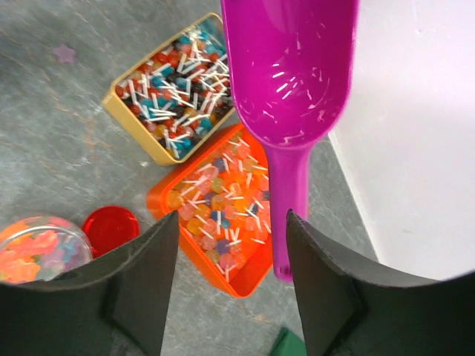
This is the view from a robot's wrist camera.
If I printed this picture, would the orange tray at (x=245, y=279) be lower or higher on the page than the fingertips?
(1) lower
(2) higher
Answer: 1
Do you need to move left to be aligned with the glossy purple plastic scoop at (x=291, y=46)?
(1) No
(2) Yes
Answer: 1
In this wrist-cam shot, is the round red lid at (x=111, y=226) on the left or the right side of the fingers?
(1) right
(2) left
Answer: 2
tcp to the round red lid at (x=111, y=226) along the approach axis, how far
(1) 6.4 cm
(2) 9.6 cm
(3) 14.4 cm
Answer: 2
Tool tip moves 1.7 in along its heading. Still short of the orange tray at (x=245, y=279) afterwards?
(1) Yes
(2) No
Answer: 1
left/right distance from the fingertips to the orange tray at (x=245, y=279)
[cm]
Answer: right: 1.5 cm
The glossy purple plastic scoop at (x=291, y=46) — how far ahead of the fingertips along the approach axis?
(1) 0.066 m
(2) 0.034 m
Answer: 1
